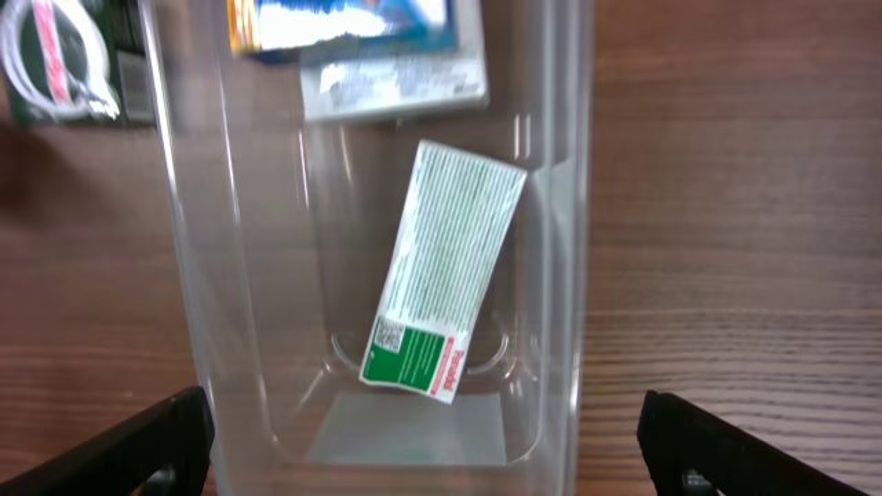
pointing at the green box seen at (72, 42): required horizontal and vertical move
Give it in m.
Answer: 0.174 metres left and 0.072 metres up
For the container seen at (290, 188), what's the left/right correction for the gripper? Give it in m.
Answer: 0.081 metres left
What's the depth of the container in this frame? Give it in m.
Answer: Roughly 0.243 metres
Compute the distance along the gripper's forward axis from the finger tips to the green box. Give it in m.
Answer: Roughly 0.159 metres
